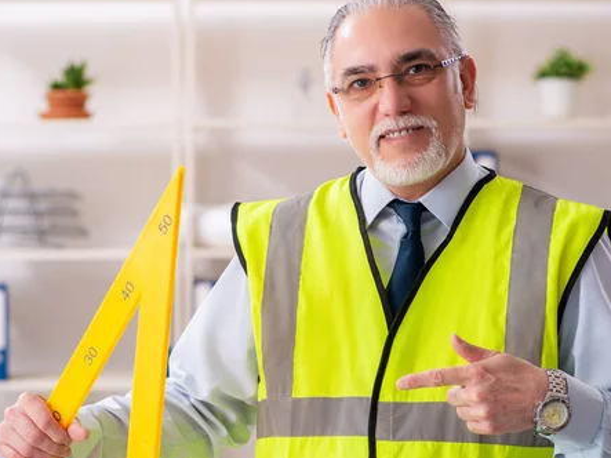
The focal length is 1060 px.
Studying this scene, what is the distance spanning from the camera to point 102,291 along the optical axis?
12.7ft

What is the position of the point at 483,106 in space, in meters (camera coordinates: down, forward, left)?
(-0.45, 3.89, -0.65)

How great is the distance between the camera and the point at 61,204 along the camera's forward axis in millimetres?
3803

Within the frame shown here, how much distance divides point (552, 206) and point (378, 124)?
27 centimetres

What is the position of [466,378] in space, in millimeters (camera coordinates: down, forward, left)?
(166, 1186, -180)

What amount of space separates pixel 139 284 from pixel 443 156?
48 cm

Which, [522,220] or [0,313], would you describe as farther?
[0,313]

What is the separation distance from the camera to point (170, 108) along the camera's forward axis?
3.84m

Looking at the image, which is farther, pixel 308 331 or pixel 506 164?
pixel 506 164

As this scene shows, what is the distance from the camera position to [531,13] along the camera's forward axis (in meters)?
3.87

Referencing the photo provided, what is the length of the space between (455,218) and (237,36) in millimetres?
2451

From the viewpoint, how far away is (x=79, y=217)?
3.83 meters

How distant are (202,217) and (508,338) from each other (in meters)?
2.23

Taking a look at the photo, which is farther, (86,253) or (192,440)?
(86,253)

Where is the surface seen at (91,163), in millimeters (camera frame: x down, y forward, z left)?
(-236, 3833, 772)

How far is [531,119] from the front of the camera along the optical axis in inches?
151

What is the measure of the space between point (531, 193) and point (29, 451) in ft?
2.56

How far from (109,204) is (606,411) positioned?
2772 mm

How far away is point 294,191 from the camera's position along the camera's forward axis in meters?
3.86

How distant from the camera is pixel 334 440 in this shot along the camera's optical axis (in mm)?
1450

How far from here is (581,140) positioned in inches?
153
